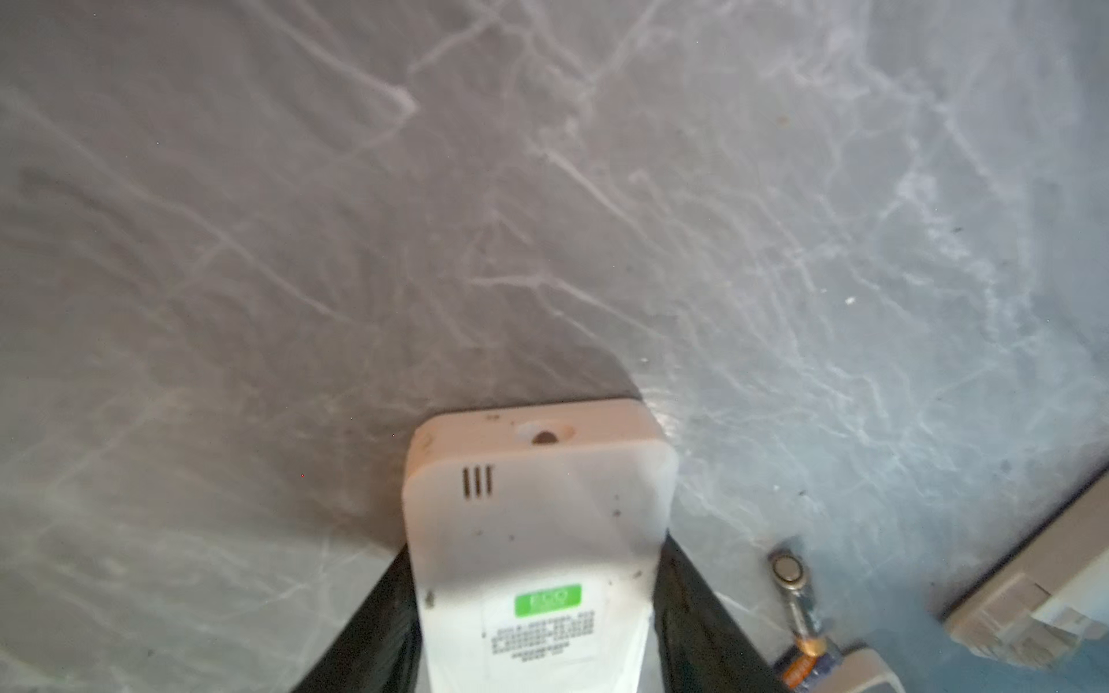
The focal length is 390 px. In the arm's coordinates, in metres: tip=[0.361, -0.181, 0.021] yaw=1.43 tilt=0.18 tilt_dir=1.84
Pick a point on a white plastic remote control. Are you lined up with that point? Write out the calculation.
White plastic remote control: at (533, 541)
Where the gripper would land: (537, 564)
Offset right in the image ≈ -0.002 m
Offset up in the image ≈ 0.020 m
Image right, in the arm's axes = (cos(yaw), sin(yaw)) = (cos(1.43), sin(1.43)) = (0.140, 0.990)
Image up, in the arm's axes = (-sin(yaw), cos(yaw)) = (-0.990, 0.140)
Move = offset right * image right + offset up * image up = -0.002 * (0.140, 0.990) + 0.020 * (-0.990, 0.140) = (-0.020, 0.001) m
Goal = tip + move = (0.361, -0.181) + (-0.020, 0.001) = (0.341, -0.180) m
Distance to move = sqrt((-0.020)^2 + 0.001^2) = 0.02002 m
Lined up (within 0.02 m)? 0.02002 >= 0.02, so no
